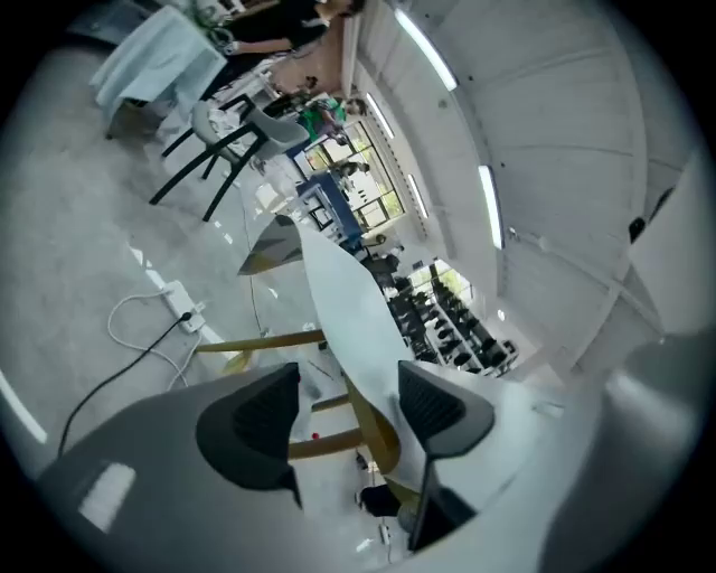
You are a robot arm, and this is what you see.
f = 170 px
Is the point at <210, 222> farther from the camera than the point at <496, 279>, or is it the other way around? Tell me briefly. The point at <496, 279> is the farther one.
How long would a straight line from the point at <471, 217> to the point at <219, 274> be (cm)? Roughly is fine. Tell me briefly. 384 centimeters
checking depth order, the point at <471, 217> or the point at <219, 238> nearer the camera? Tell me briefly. The point at <219, 238> is the nearer one.
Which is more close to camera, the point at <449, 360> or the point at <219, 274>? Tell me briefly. The point at <219, 274> is nearer the lens.
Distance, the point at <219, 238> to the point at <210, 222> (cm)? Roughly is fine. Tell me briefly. My estimate is 12 centimeters.
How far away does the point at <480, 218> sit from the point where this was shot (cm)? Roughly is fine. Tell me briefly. Around 255 centimeters.
